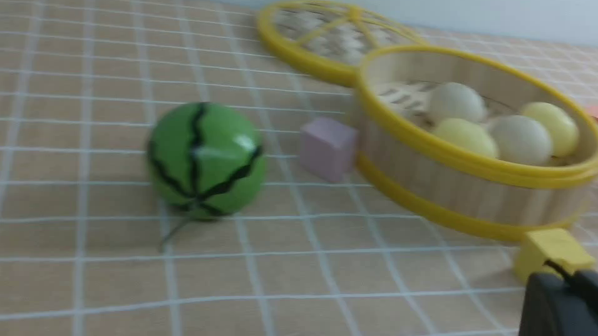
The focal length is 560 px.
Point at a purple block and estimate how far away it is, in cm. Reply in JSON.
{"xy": [327, 152], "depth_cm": 43.7}
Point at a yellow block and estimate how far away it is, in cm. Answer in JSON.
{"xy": [547, 244], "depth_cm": 38.8}
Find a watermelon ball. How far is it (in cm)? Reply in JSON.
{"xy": [205, 142], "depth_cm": 33.7}
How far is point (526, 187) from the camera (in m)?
0.426
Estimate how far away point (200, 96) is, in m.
0.516
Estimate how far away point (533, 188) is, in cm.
42.7
